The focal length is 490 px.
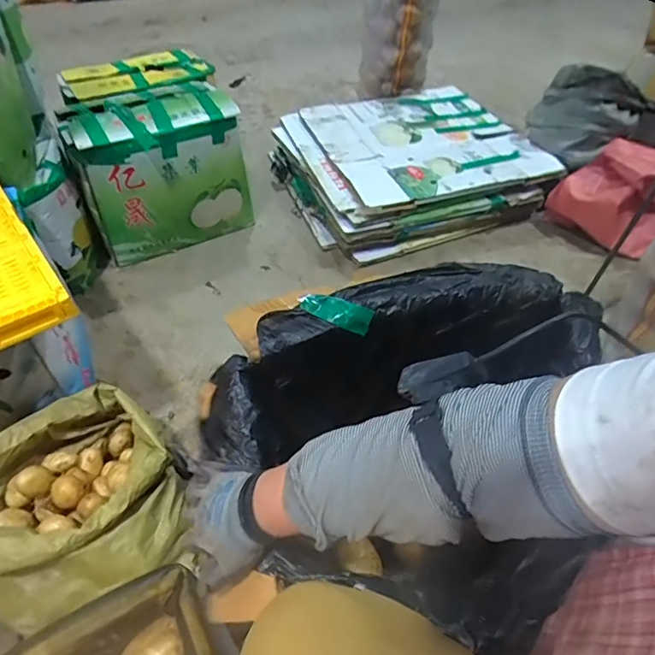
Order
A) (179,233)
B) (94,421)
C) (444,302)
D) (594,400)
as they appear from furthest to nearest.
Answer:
1. (179,233)
2. (94,421)
3. (444,302)
4. (594,400)

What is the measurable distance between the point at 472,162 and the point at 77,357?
4.202ft

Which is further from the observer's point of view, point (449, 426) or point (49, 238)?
point (49, 238)

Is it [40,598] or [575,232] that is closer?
[40,598]

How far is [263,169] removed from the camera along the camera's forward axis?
214.2 centimetres

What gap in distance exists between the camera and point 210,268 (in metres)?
1.430

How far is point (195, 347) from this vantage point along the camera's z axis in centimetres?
118.4

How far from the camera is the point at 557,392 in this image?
321 mm

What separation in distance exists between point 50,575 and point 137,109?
1.109 metres

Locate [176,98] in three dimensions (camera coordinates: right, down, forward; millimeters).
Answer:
(-413, -626, 1349)

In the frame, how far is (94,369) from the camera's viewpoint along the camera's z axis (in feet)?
3.758

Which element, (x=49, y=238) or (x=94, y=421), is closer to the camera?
(x=94, y=421)

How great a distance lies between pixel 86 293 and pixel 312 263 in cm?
64.9

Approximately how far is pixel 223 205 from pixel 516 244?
93.7 centimetres

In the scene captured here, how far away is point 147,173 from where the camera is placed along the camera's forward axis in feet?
4.205

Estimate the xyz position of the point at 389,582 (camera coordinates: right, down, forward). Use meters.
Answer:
(0.082, 0.338, 0.653)

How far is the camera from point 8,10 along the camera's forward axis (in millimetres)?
1252

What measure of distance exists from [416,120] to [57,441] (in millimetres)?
1481

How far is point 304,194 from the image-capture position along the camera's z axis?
1.626 metres

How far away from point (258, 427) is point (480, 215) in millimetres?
1232

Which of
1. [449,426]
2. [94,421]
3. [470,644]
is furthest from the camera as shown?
[94,421]

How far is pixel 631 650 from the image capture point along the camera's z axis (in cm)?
24.4

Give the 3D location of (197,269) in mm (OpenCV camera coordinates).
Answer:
(-382, -169, 1442)
